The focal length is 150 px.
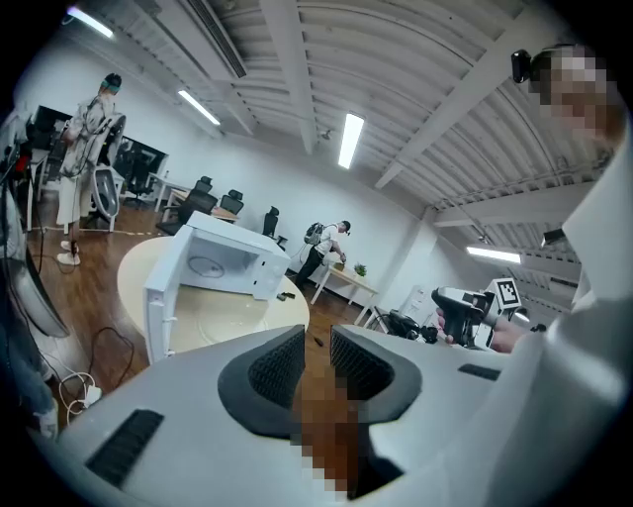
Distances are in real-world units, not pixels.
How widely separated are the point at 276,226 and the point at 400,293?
3.284 metres

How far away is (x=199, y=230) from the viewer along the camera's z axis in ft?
1.436

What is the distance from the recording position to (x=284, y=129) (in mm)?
2824

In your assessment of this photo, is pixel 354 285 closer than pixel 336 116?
No

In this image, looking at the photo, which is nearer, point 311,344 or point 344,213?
point 311,344

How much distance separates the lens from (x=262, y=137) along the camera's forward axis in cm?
302.8

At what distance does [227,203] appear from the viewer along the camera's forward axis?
9.294ft

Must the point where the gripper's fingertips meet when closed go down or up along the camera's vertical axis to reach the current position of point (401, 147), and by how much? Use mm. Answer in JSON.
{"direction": "up", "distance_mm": 1707}

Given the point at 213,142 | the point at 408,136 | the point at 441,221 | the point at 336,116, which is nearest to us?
the point at 408,136

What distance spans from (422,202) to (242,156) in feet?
14.828

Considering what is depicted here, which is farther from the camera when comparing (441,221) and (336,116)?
(441,221)

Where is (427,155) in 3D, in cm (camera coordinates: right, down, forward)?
(163.0, -141.8, 166.0)

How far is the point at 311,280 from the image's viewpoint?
3432mm

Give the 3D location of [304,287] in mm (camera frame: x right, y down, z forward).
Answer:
(-258, 739, 3103)

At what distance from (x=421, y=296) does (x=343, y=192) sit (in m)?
3.122

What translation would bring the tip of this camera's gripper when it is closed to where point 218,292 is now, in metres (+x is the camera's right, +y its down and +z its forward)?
(-0.439, 0.122, 0.466)

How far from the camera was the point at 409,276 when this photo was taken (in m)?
3.118

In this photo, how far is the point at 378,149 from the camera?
1845 mm

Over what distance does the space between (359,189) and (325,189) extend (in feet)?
2.447

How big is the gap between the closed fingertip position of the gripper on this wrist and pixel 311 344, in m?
1.806

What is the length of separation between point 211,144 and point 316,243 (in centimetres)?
408.3

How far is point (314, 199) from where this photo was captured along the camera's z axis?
10.497 feet

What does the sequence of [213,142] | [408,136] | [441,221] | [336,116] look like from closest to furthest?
[408,136] < [336,116] < [441,221] < [213,142]

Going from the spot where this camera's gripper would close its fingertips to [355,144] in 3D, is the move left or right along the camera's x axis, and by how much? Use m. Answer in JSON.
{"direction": "right", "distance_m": 0.479}

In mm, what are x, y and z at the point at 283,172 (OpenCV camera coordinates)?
(-756, -1833, 3150)

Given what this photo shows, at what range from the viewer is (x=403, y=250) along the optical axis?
322.7 cm

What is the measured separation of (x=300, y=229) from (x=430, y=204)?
3.099 m
